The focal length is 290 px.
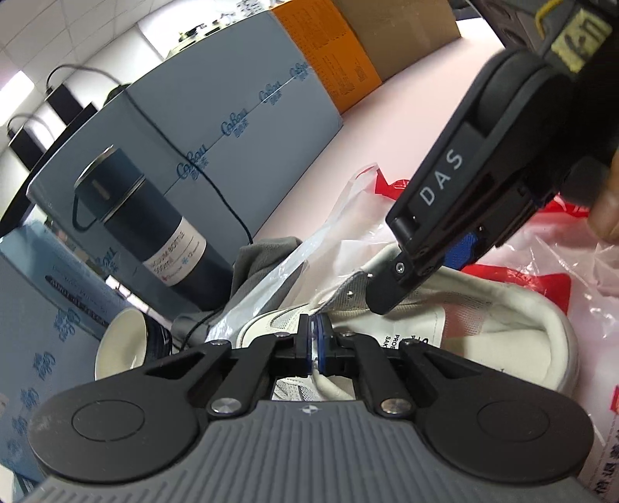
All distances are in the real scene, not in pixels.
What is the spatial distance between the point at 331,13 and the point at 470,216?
662 mm

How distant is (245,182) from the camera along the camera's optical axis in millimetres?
402

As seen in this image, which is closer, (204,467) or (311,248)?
(204,467)

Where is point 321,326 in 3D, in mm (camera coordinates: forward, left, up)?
(135, -6, -36)

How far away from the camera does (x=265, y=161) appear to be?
16.61 inches

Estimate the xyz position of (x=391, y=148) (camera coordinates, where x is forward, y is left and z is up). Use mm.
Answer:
(389, -117, 149)

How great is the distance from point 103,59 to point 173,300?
4.268 meters

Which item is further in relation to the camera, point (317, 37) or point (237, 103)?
point (317, 37)

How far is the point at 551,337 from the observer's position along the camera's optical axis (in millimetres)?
111

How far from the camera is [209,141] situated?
1.161 feet

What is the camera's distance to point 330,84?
562 mm

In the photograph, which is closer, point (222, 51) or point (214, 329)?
point (214, 329)

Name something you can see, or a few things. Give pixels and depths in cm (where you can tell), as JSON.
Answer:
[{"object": "grey cloth", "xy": [263, 255], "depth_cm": 28.1}, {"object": "white mesh sneaker", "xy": [483, 321]}, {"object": "orange box", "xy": [329, 50], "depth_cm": 52.8}, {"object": "dark blue vacuum bottle", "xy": [154, 228], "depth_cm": 24.6}, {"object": "red-and-white plastic bag", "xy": [549, 247], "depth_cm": 16.1}, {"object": "paper cup", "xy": [123, 344], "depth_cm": 28.7}]

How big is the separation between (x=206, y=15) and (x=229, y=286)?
463.3 centimetres

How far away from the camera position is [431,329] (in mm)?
146

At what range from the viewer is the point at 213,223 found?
1.228 feet

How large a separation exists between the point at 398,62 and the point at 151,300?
757 mm

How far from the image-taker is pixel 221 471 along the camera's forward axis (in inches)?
1.48
